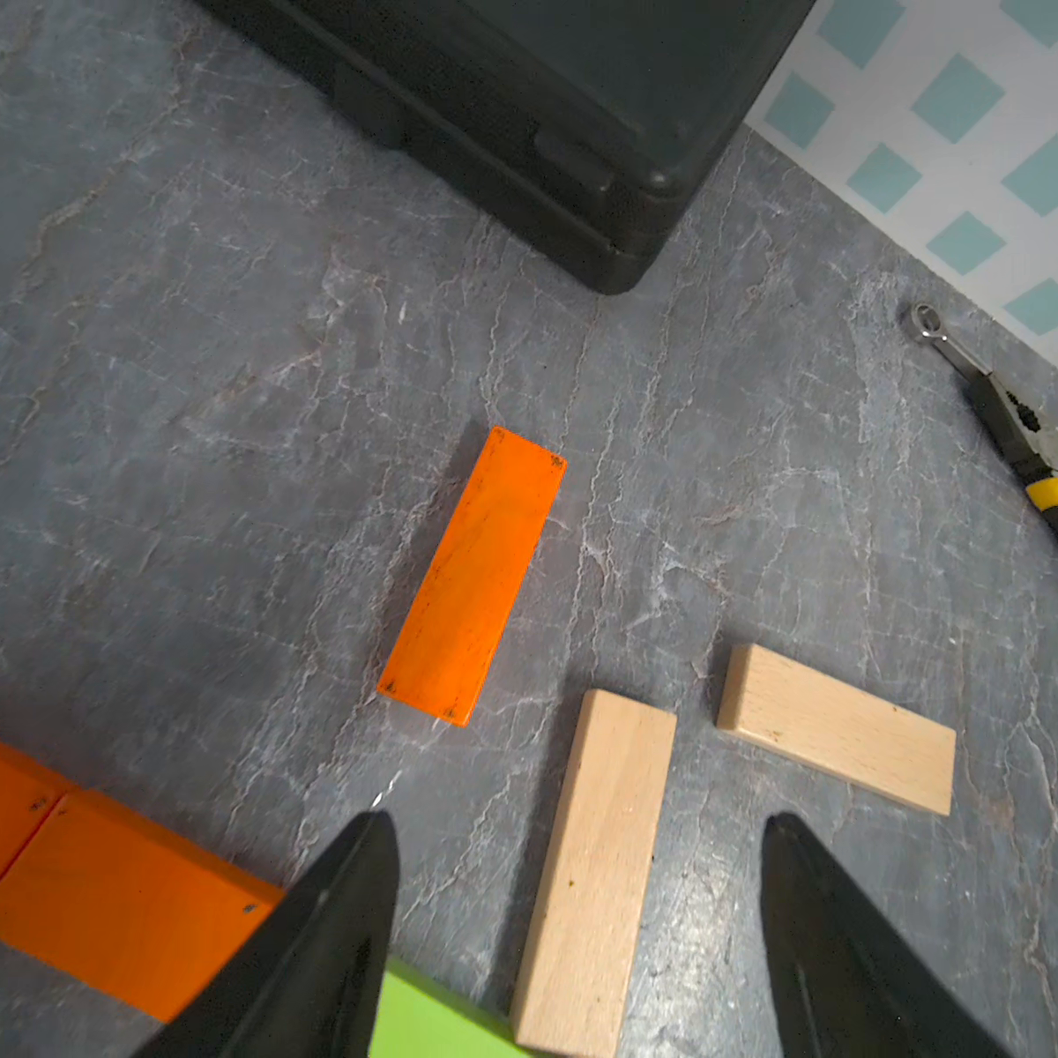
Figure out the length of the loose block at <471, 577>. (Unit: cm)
8.9 centimeters
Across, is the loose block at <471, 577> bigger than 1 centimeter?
yes
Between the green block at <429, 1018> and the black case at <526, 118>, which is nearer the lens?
the green block
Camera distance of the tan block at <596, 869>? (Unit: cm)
17.8 centimeters
